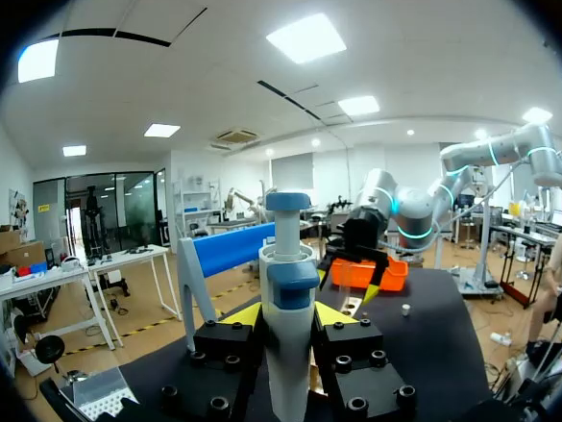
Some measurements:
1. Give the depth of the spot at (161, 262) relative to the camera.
Depth: 3.71 metres.
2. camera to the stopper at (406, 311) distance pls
Around 0.43 metres.
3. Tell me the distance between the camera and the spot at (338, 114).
It's 3.39 metres away.
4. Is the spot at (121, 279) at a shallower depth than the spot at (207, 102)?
Yes
